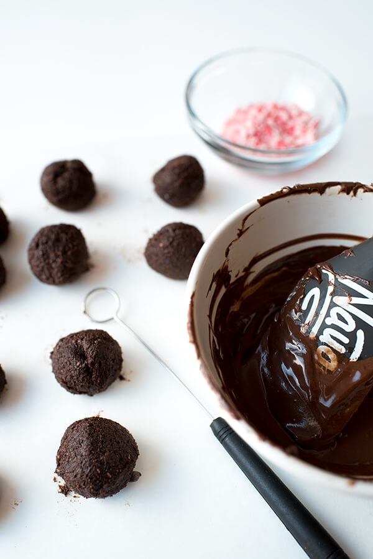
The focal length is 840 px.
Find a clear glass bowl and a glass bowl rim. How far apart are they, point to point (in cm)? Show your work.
Clear glass bowl: at (260, 87), depth ≈ 56.3 cm
Glass bowl rim: at (257, 150), depth ≈ 49.8 cm
Difference across the image ≈ 5.2 cm
Depth difference = 56.3 - 49.8 = 6.5 cm
Straight-line distance = √(difference across the image² + depth difference²) = √(5.2² + 6.5²) = 8.3 cm
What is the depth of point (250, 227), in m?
0.403
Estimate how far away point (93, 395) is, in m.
0.442
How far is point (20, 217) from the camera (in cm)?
50.0
